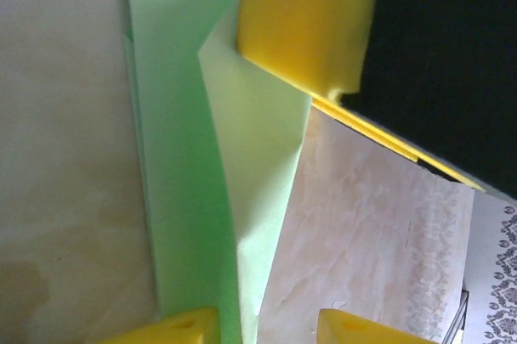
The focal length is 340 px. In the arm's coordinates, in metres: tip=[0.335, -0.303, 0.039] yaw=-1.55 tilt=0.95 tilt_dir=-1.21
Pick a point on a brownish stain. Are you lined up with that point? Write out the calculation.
Brownish stain: pixel (23, 288)
Going straight down, the gripper lands at: (217, 302)
Offset right in the image ≈ -0.049 m
Offset up in the image ≈ 0.021 m
Image right, in the arm's axes = (cos(yaw), sin(yaw)) = (cos(-1.55), sin(-1.55)) = (0.021, -1.000)
Image up, in the arm's axes = (-sin(yaw), cos(yaw)) = (1.000, 0.021)
Move = offset right × image right + offset up × image up = -0.049 × (0.021, -1.000) + 0.021 × (1.000, 0.021) = (0.020, 0.049) m
New position = tip + move = (0.335, -0.303) + (0.020, 0.049) = (0.355, -0.254) m
Distance to move = √(0.020² + 0.049²) = 0.053 m
Lined up (within 0.02 m)? 0.053 ≥ 0.02, so no
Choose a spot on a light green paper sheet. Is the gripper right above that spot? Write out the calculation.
Light green paper sheet: pixel (214, 245)
Going straight down, the gripper lands at: (217, 302)
Offset right in the image ≈ -0.001 m
Offset up in the image ≈ 0.019 m
Image right, in the arm's axes = (cos(yaw), sin(yaw)) = (cos(-1.55), sin(-1.55)) = (0.021, -1.000)
Image up, in the arm's axes = (-sin(yaw), cos(yaw)) = (1.000, 0.021)
Move = offset right × image right + offset up × image up = -0.001 × (0.021, -1.000) + 0.019 × (1.000, 0.021) = (0.019, 0.001) m
New position = tip + move = (0.335, -0.303) + (0.019, 0.001) = (0.354, -0.302) m
Distance to move = √(0.019² + 0.001²) = 0.019 m
Lined up (within 0.02 m)? 0.019 < 0.02, so yes
